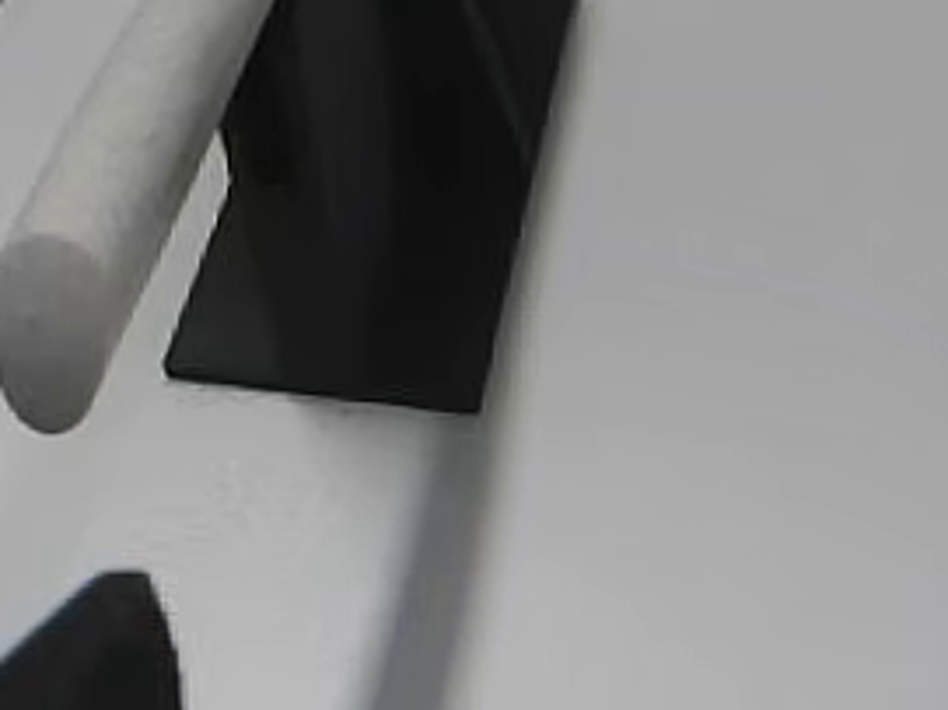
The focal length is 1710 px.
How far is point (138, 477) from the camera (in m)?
0.403
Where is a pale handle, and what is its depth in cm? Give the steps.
Location: (89, 236)
Edges: (87, 90), (204, 144)
Span in the image = sqrt((204 - 87)^2 + (144 - 90)^2) = 129 px
True span ≈ 2.0 cm
Distance = focal length * true span / span in the image = 1710 * 2.0 / 129 = 26.5 cm
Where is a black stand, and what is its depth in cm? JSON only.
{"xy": [383, 120], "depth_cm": 41.0}
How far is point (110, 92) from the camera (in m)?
0.275
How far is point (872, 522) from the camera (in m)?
0.399
